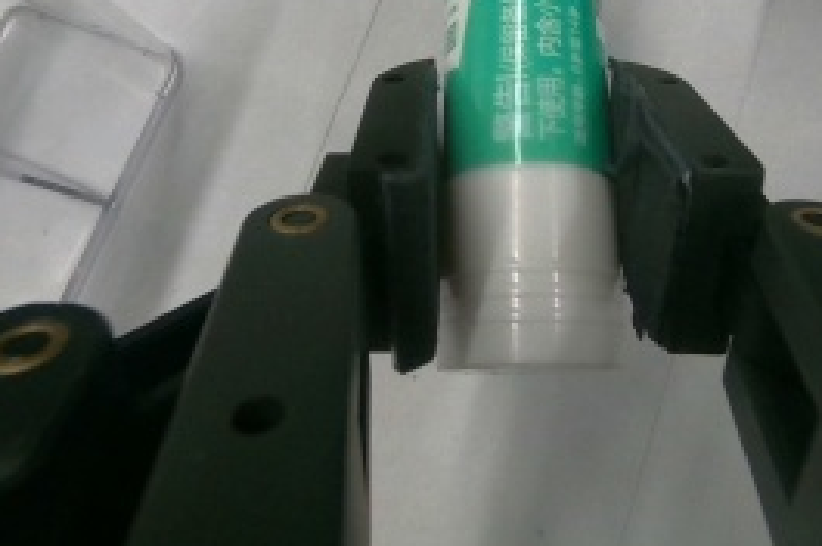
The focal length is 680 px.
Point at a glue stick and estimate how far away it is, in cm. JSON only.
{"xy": [528, 314], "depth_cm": 8.0}
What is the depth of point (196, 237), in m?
0.163
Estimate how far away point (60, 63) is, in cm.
17.7
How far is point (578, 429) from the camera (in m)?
0.142
